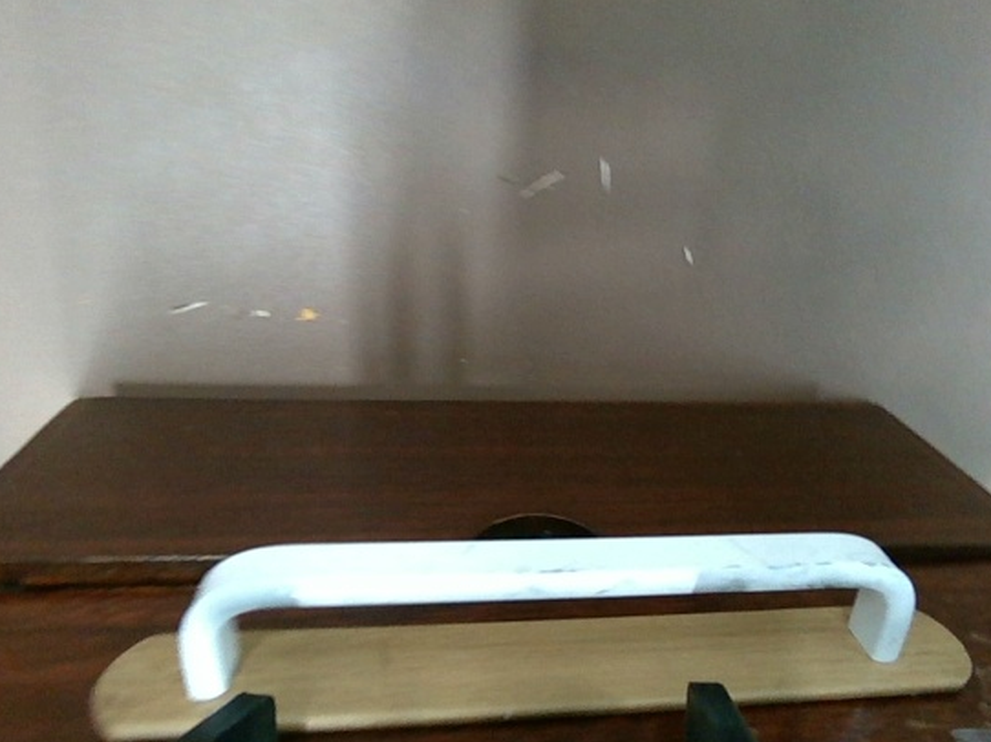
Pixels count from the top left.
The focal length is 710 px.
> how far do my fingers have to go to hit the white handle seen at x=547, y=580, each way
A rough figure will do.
The white handle seen at x=547, y=580 is 15 millimetres right, 32 millimetres up and 13 millimetres back.
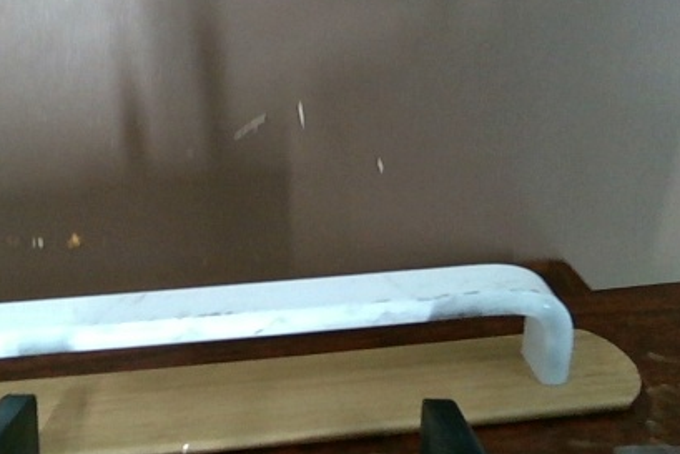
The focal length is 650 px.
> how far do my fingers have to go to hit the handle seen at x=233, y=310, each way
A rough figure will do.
The handle seen at x=233, y=310 is 1 millimetre right, 25 millimetres up and 7 millimetres forward.
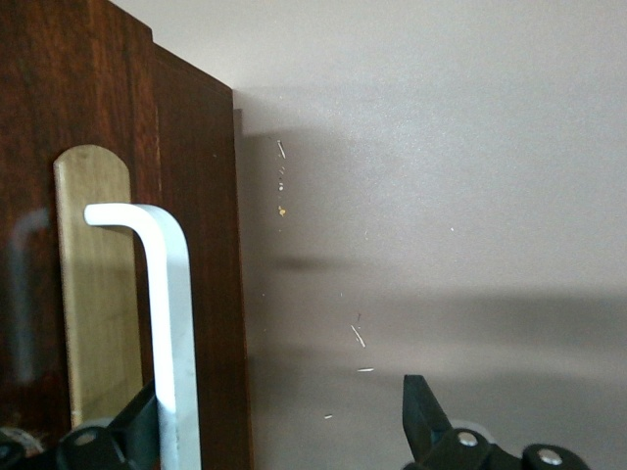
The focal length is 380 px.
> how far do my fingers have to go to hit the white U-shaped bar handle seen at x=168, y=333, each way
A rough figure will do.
The white U-shaped bar handle seen at x=168, y=333 is 37 millimetres left, 36 millimetres up and 40 millimetres back.
